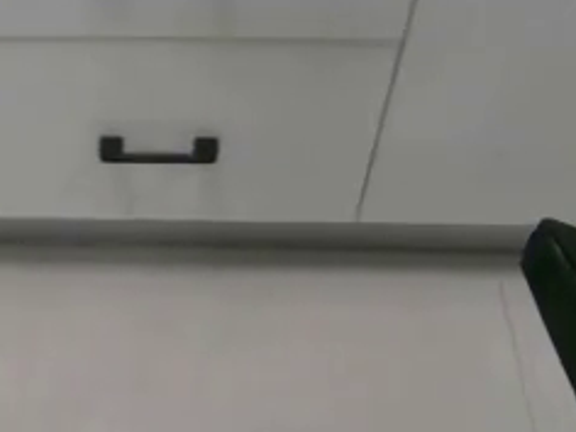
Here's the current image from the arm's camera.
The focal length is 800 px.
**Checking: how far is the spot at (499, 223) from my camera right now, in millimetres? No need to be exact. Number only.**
800

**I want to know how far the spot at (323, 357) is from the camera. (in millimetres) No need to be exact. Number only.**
810

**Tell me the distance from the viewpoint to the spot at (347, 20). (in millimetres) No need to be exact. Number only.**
621

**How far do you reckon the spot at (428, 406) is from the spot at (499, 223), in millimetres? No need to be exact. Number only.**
186

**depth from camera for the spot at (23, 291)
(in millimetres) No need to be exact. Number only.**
822

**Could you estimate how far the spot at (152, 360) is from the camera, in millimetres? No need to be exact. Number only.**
786

